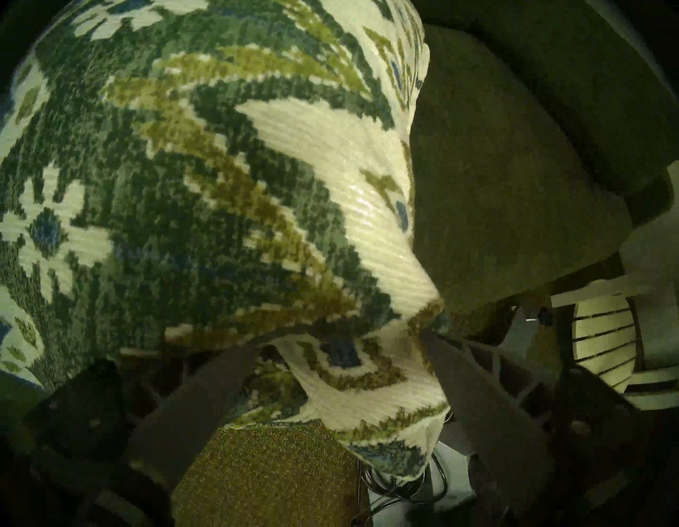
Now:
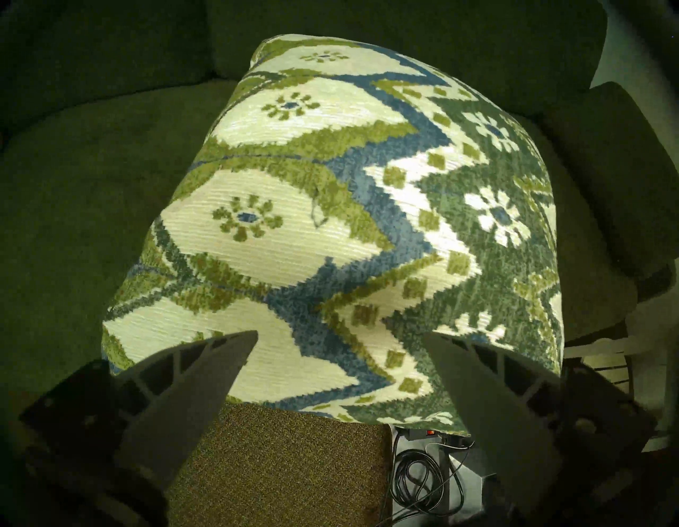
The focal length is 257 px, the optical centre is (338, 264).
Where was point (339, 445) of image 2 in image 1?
[304, 432]
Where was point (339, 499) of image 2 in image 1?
[313, 491]
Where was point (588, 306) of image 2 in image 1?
[562, 232]
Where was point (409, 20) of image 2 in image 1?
out of view
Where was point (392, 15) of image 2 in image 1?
out of view
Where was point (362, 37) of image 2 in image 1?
out of view
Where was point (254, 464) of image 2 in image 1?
[216, 462]
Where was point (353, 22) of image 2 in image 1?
out of view
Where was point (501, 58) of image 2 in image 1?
out of view
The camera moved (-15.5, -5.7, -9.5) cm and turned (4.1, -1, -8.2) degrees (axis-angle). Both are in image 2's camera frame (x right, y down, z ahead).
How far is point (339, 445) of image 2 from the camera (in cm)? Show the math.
Match in image 1: (304, 432)
Lens distortion: too large to triangulate
Depth by eye ≈ 74.1 cm
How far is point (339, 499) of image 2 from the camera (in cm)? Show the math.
Match in image 1: (313, 491)
Lens distortion: too large to triangulate
Depth by eye ≈ 68.6 cm
